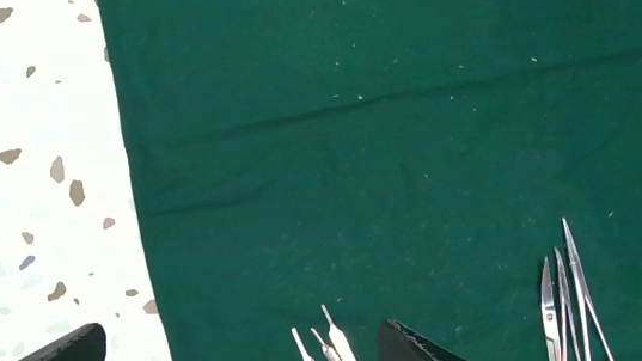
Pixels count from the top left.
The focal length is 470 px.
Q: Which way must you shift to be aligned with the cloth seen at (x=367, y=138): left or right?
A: Pretty sure it's right.
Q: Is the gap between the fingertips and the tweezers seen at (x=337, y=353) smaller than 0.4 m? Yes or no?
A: Yes.
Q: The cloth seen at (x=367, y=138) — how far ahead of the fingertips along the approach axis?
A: Estimated 21.3 cm.
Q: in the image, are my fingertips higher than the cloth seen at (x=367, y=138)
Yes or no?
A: No.
